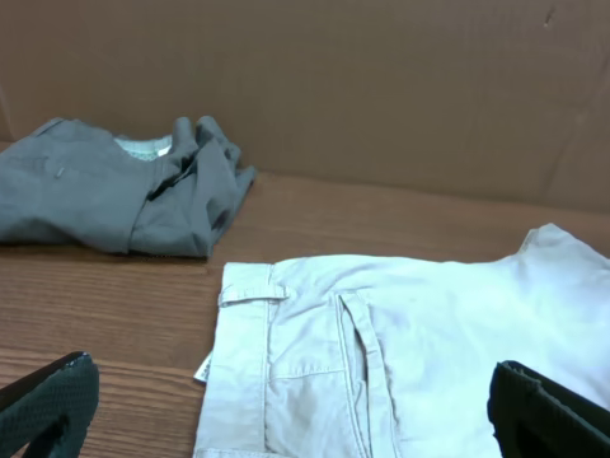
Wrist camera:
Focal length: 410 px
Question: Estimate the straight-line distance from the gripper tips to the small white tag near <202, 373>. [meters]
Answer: About 0.214 metres.

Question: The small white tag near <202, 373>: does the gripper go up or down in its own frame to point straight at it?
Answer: Down.

